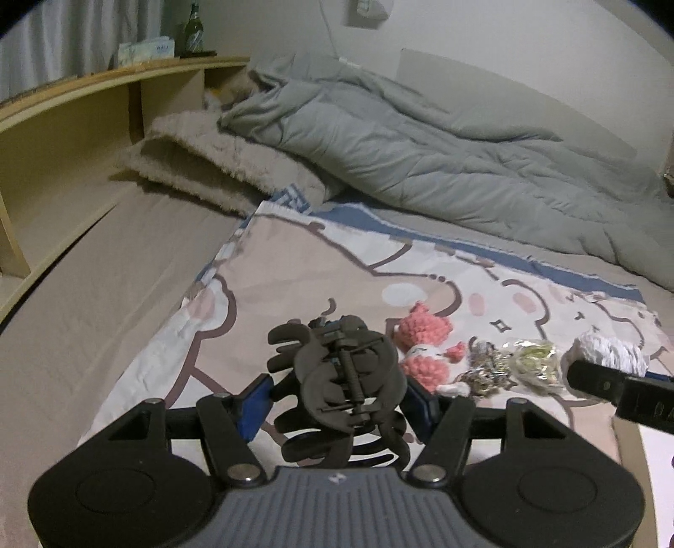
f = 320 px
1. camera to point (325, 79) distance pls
69.0 centimetres.
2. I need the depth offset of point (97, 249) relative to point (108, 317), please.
8.3 centimetres.
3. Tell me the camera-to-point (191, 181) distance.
56.4 centimetres.
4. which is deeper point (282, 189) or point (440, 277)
Point (282, 189).
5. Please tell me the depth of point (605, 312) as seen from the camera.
46.6 centimetres.
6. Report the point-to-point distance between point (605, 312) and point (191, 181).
89.5 centimetres.
